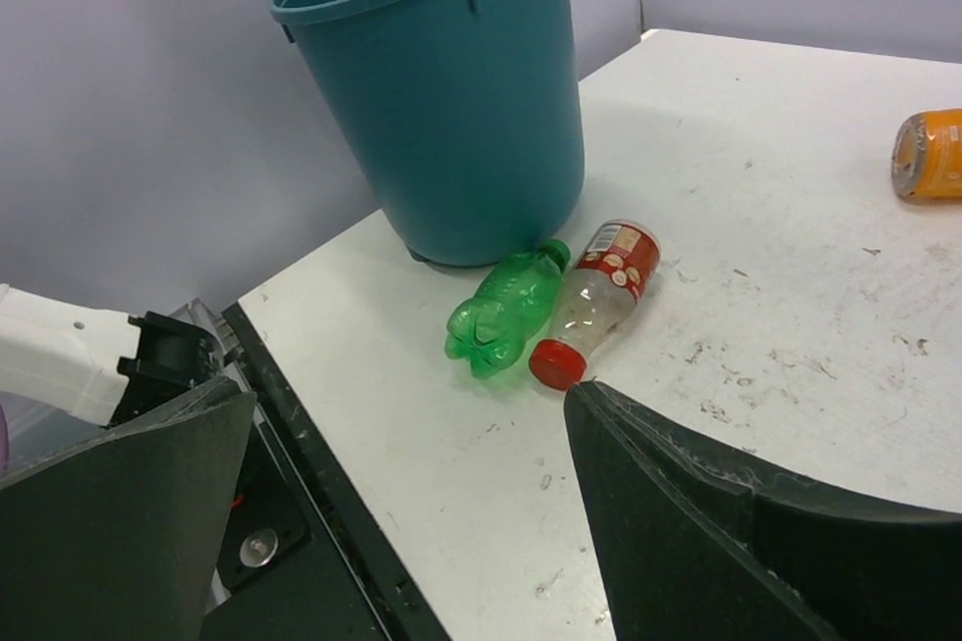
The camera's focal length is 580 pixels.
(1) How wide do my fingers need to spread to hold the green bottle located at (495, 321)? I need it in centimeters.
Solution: About 5.8 cm
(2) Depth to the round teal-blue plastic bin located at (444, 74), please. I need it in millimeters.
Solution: About 400 mm
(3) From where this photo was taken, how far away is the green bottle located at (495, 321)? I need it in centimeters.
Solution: About 43.2 cm
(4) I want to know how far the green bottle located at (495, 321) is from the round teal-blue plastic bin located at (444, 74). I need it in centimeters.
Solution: About 17.8 cm
